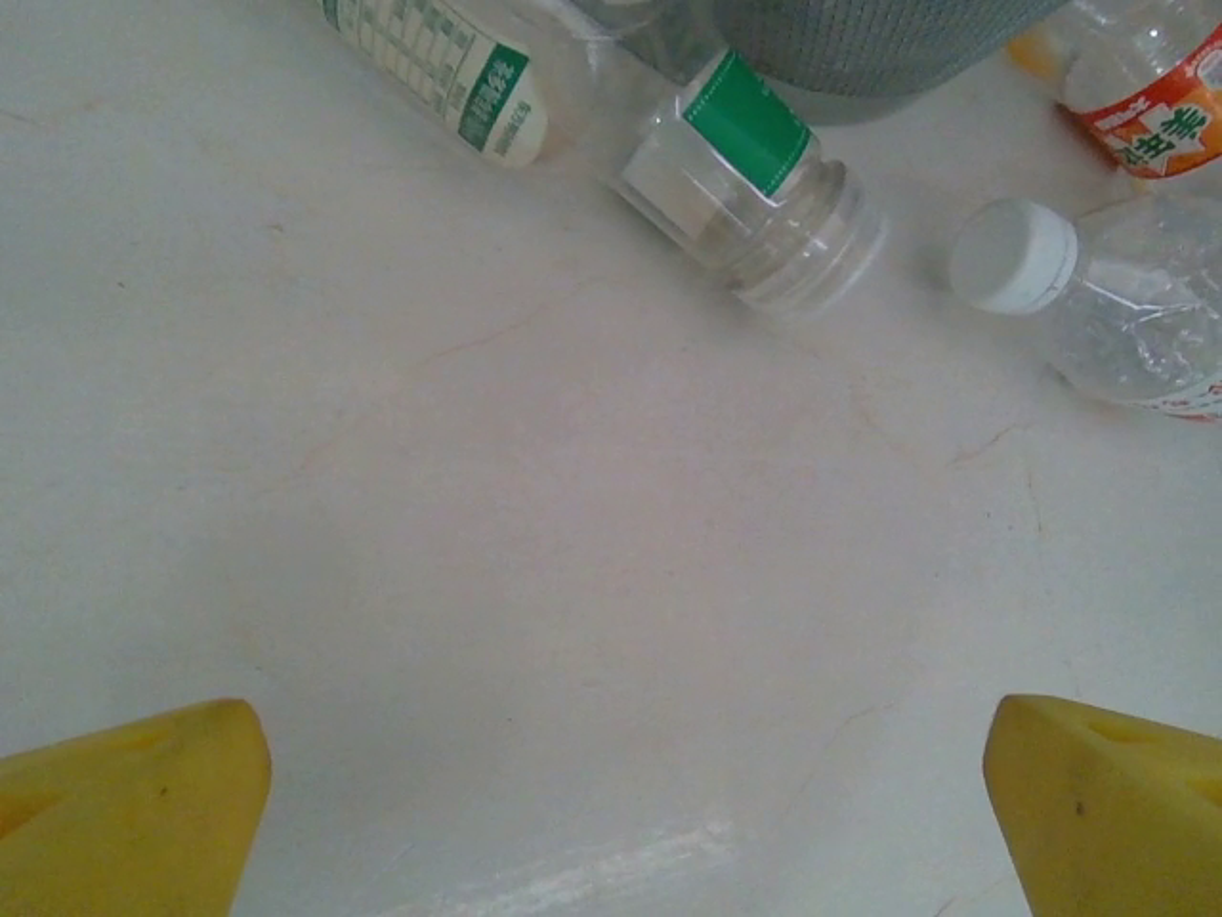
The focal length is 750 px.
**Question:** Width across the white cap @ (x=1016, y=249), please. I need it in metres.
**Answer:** 0.033 m

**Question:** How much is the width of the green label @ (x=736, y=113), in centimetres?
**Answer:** The green label @ (x=736, y=113): about 2.6 cm.

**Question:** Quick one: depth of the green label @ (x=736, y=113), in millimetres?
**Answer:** It's about 161 mm away.

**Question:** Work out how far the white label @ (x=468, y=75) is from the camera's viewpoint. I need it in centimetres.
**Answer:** 15.1 cm, roughly.

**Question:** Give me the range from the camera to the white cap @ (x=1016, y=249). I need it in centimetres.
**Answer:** About 20.7 cm.

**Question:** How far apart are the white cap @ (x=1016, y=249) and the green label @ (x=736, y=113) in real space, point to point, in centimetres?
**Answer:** approx 9.9 cm

